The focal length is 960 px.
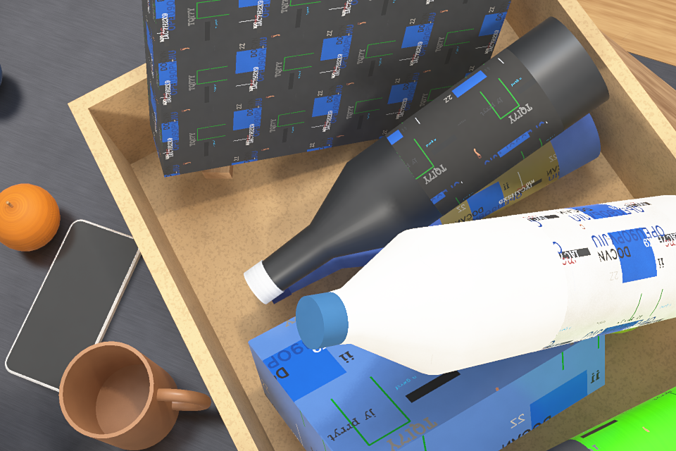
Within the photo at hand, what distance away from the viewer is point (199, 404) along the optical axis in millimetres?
758

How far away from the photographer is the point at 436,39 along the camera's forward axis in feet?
2.47

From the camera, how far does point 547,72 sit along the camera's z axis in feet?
2.24

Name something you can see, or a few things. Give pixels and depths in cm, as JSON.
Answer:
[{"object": "bottle", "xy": [444, 153], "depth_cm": 69.2}]

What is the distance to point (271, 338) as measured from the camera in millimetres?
723

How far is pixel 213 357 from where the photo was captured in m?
0.71

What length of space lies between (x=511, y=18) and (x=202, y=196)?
33.0 cm

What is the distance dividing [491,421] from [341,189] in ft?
0.65

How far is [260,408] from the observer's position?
2.643 feet

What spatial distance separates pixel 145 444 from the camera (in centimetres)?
79.3

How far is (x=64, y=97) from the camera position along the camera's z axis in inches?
36.54

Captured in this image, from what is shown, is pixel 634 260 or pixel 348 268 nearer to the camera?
pixel 634 260

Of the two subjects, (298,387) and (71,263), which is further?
(71,263)

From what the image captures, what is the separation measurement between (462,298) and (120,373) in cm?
39.8

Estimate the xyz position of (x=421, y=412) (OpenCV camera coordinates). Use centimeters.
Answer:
(5.6, 12.5, 64.2)

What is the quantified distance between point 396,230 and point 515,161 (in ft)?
0.33

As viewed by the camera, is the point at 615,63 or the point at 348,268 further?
the point at 348,268

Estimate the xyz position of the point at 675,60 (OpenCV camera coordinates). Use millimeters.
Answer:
(649, -318, 1847)
